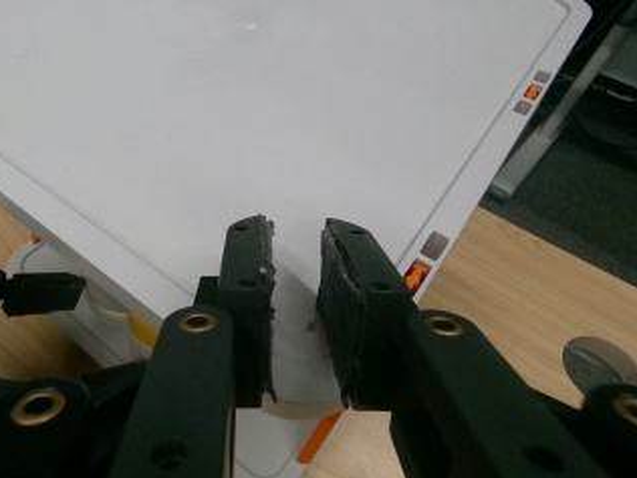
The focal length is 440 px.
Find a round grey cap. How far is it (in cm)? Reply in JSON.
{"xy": [595, 360], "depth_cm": 28.9}
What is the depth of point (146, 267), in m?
0.11
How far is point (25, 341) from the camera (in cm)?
28.0
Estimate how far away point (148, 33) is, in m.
0.19
